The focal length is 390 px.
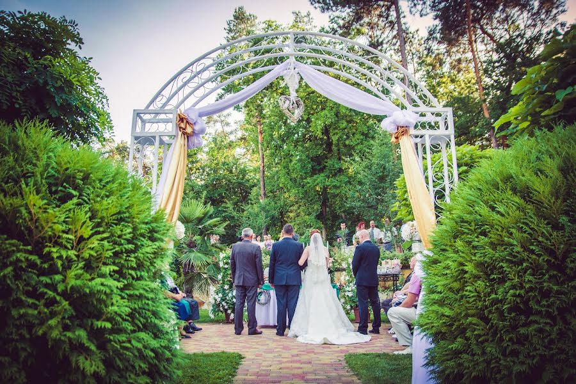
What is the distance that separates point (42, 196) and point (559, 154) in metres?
3.77

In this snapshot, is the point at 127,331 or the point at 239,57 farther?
the point at 239,57

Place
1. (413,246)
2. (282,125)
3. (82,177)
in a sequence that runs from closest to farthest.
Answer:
(82,177) < (413,246) < (282,125)

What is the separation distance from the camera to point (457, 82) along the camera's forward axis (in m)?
19.3

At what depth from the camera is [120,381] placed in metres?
2.70

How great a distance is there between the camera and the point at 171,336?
321 cm

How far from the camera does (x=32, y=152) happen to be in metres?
2.81

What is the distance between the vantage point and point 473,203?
11.1 ft

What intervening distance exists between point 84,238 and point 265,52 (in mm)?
14740

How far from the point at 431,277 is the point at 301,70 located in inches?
165

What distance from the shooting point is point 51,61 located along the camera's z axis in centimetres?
508

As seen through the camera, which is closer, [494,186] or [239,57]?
[494,186]

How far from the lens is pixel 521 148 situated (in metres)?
3.32

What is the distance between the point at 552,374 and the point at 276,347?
14.2 feet

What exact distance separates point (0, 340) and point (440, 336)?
3.23 meters

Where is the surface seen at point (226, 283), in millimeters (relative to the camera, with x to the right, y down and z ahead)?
(-1421, 2099, 9031)

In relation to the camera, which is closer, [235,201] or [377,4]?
[377,4]

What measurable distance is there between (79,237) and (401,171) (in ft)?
56.3

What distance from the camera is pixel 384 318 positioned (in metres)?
9.46

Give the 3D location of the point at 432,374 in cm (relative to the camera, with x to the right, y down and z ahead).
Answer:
(125, 157, 338)

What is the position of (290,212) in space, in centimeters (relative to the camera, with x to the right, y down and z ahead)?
(15, 132, 2567)

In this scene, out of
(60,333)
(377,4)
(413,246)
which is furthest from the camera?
(377,4)

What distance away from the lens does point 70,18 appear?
5492mm
